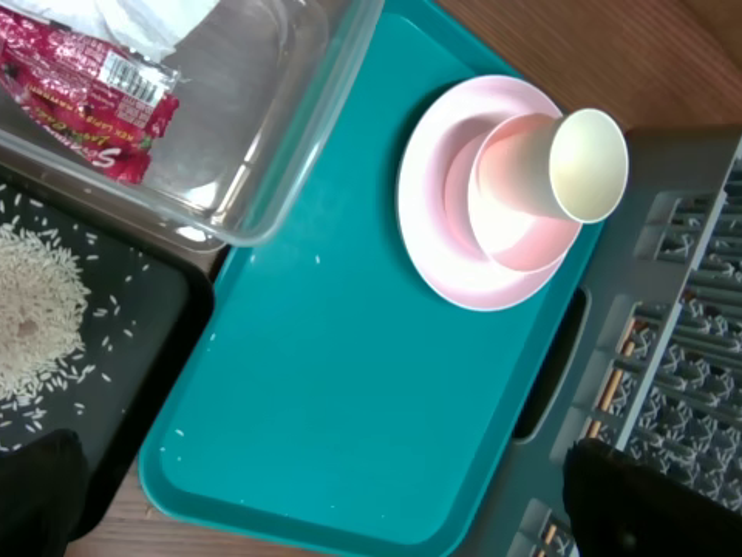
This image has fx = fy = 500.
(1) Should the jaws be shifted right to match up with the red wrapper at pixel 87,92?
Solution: No.
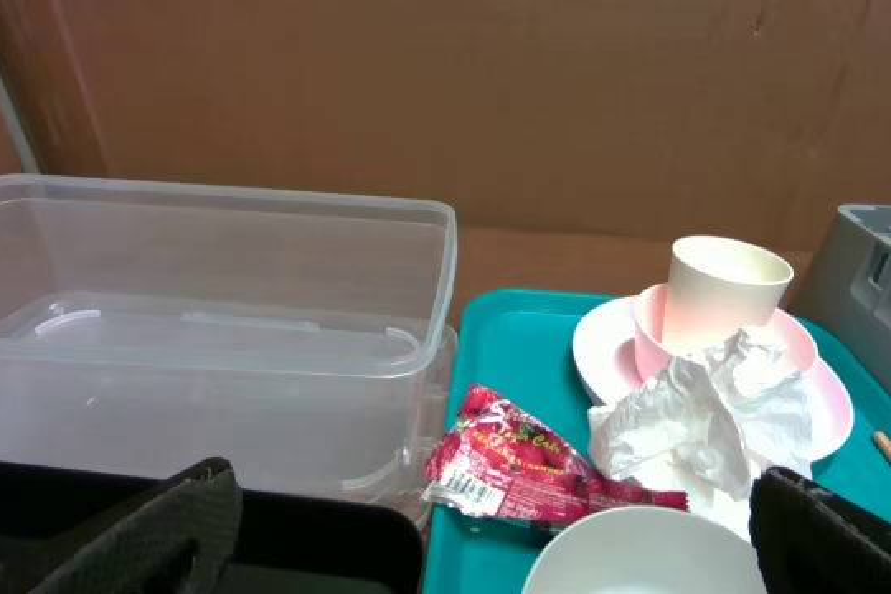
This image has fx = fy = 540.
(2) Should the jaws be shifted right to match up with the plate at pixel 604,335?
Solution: Yes.
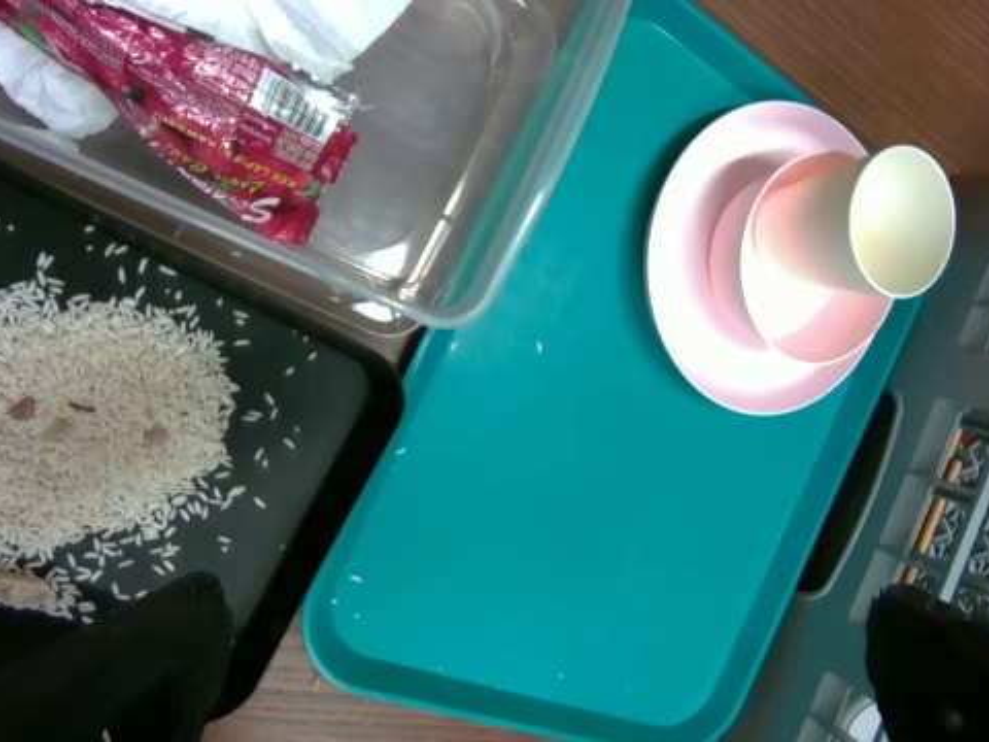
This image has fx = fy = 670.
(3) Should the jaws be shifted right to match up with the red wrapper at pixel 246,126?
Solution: No.
